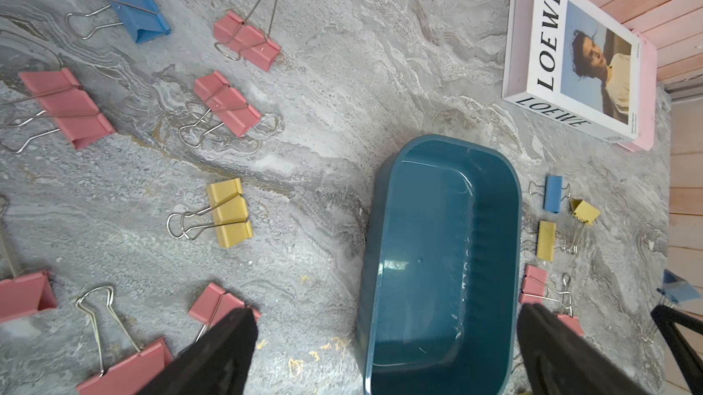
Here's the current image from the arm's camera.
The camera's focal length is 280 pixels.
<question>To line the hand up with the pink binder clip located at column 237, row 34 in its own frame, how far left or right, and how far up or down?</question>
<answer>left by 128 mm, then up by 68 mm</answer>
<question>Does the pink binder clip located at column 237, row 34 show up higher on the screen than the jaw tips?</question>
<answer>yes</answer>
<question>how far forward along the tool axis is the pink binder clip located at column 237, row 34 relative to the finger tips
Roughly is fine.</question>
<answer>196 mm</answer>
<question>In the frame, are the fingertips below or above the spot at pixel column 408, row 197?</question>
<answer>below</answer>
